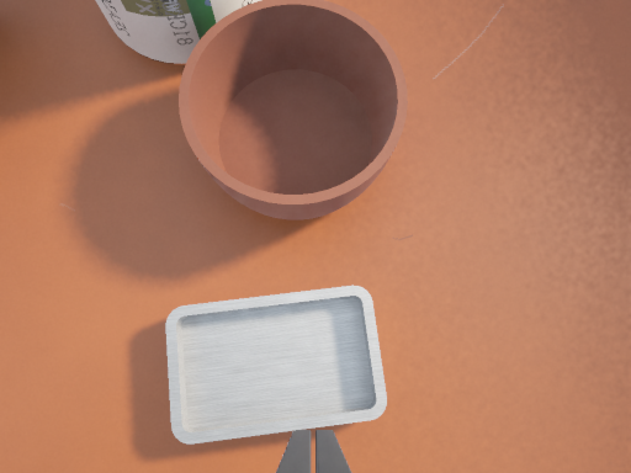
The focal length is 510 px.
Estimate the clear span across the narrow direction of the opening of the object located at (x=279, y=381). ~3.7 centimeters
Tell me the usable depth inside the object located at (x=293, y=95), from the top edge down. ~3.3 centimeters
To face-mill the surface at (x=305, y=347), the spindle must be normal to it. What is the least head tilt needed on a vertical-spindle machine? ~0°
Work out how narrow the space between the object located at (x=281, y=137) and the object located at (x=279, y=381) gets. ~2.5 centimeters
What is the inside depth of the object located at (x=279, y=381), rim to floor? ~0.8 centimeters
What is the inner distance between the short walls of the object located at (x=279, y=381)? ~6.2 centimeters
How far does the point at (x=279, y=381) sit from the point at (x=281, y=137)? ~8.9 centimeters
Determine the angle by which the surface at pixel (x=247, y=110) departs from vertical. ~90°
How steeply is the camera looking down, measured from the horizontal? ~77°
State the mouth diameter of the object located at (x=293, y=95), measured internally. ~6.7 centimeters
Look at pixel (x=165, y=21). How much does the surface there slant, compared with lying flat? ~90°
